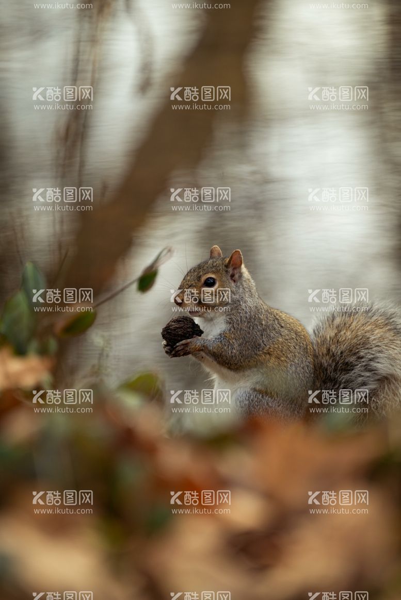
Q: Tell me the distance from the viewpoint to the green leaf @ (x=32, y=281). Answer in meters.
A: ~0.712 m
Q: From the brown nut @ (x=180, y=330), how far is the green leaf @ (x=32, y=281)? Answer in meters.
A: ~0.125 m
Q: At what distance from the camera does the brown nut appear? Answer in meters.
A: ~0.737 m
